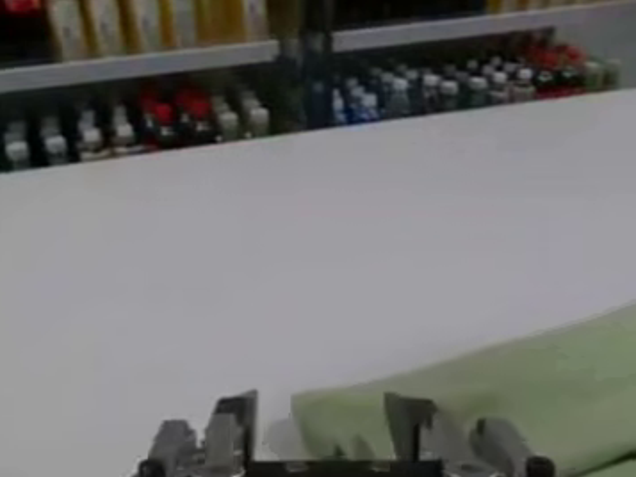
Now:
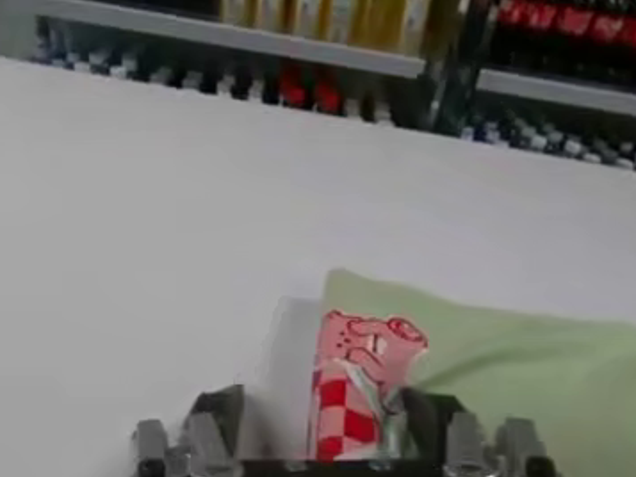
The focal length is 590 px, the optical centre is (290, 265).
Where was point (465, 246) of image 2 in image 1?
[454, 233]
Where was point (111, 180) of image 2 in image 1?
[105, 291]
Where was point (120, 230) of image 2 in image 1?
[152, 344]
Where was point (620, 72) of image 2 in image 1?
[450, 0]
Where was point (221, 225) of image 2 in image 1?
[240, 298]
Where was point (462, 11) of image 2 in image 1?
out of view
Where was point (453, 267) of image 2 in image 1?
[458, 259]
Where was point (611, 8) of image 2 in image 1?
out of view
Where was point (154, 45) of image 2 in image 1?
out of view
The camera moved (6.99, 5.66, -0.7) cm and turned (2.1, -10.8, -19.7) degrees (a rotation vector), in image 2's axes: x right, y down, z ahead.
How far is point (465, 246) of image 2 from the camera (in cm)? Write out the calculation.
Same point in image 1: (454, 233)
Lens distortion: small
Corrected for the turn = (454, 233) rotated by (-2.1, 10.8, 19.7) degrees = (577, 334)
Shift in x = 577 − 465 = 112 px
Pixels from centre = 577 − 290 = 287 px
Depth = (focal length × move right − pixels from centre × move ahead) / shift = (590 × 6.99 − 287 × (-0.7)) / 112 = (4124.1 − (-200.9)) / 112 = 4325 / 112 = 38.6 cm
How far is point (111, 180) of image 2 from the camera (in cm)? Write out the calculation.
Same point in image 1: (105, 291)
Lens distortion: small
Corrected for the turn = (105, 291) rotated by (-2.1, 10.8, 19.7) degrees = (218, 268)
Shift in x = 218 − 111 = 107 px
Pixels from centre = 218 − 290 = -72 px
Depth = (focal length × move right − pixels from centre × move ahead) / shift = (590 × 6.99 − (-72) × (-0.7)) / 107 = (4124.1 − 50.4) / 107 = 4073.7 / 107 = 38.1 cm
